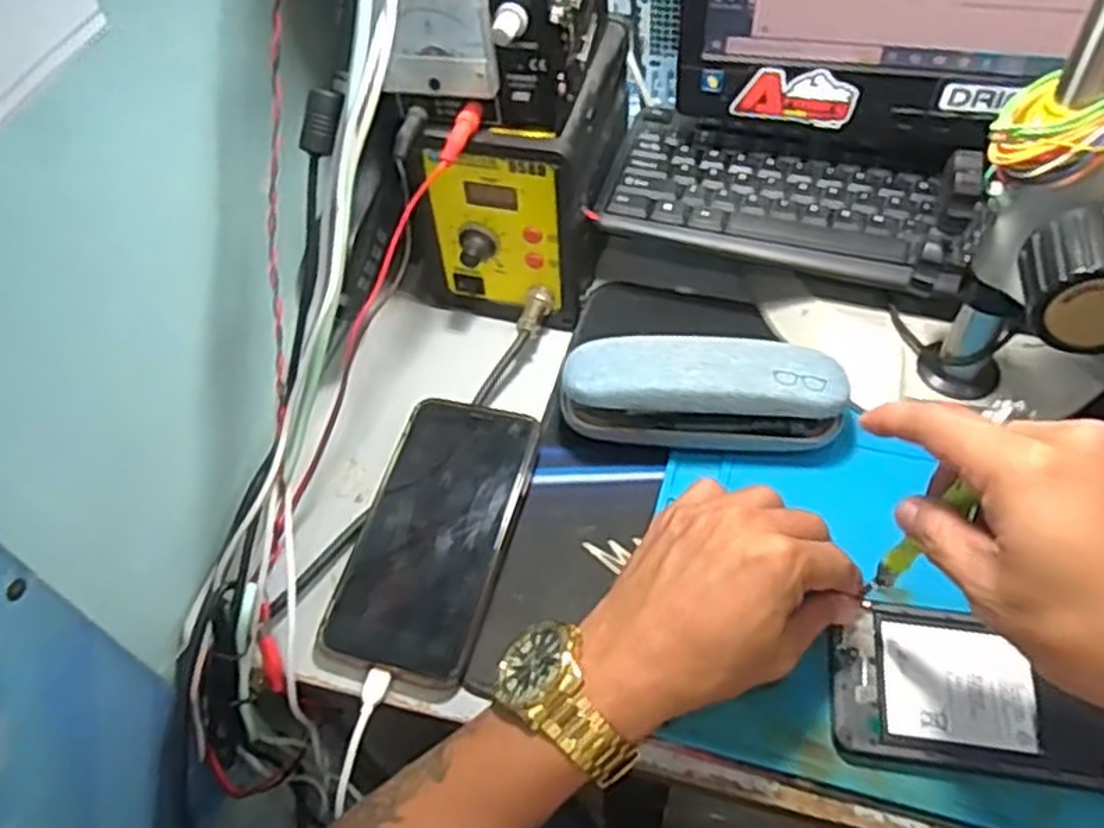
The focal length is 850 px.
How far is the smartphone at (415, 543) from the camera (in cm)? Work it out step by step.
Opposite edges: (479, 405), (385, 669)
Actual size parallel to the image plane ~ 15.3 cm
Size in the image = sqrt((479 - 385)**2 + (669 - 405)**2) = 280 px
Depth = focal length * actual size / size in the image = 850 * 15.3 / 280 = 46.4 cm
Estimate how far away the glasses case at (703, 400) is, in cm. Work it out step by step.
Opposite edges: (559, 385), (849, 400)
Actual size parallel to the image plane ~ 16.7 cm
Size in the image = sqrt((849 - 559)**2 + (400 - 385)**2) = 290 px
Depth = focal length * actual size / size in the image = 850 * 16.7 / 290 = 48.9 cm
